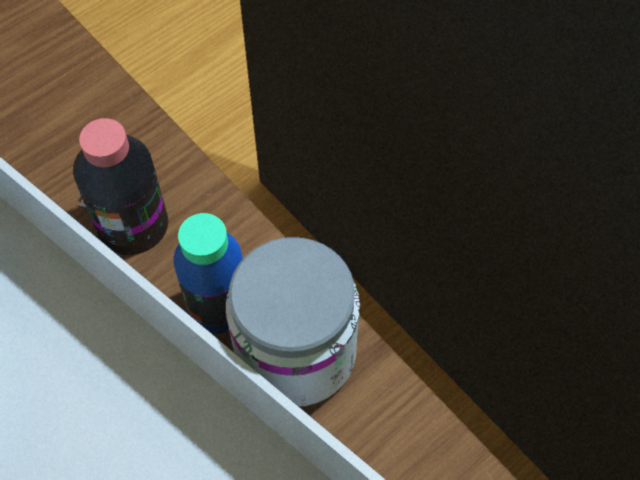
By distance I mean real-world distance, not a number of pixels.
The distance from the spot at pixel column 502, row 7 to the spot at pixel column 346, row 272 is 0.291 m.
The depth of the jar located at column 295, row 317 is 0.601 m.
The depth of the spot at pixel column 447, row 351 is 1.334 m.
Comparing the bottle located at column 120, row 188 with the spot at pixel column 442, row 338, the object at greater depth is the spot at pixel column 442, row 338.
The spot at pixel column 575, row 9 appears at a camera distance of 0.713 m.
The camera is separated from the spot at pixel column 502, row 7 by 0.780 m.
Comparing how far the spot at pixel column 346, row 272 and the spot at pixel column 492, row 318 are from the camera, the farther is the spot at pixel column 492, row 318.
